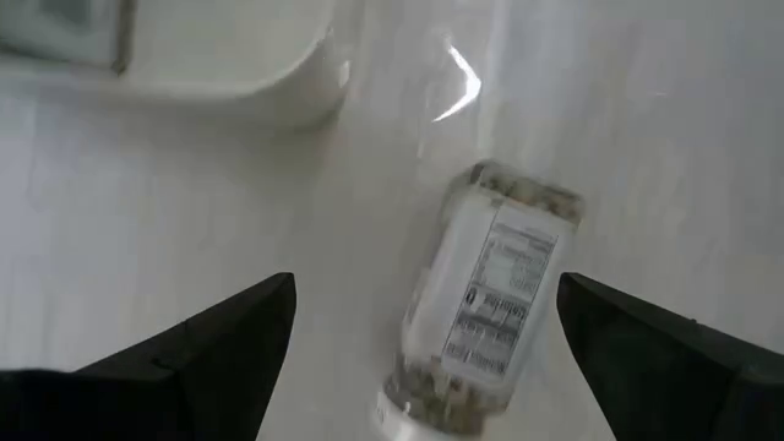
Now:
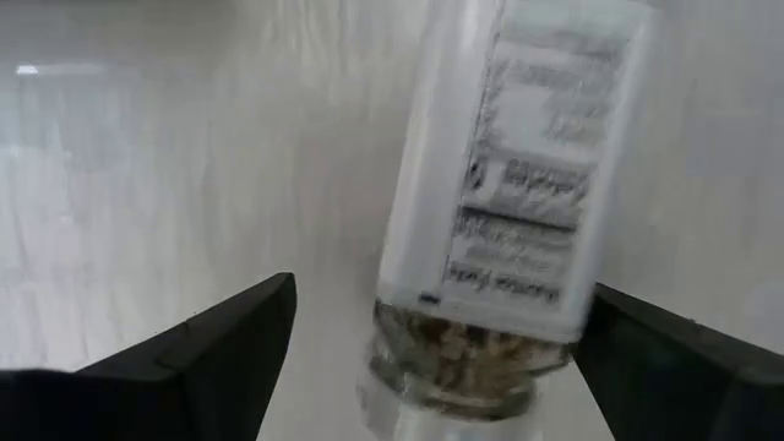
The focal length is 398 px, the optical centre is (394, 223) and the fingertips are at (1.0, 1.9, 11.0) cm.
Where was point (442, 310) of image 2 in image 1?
[441, 366]
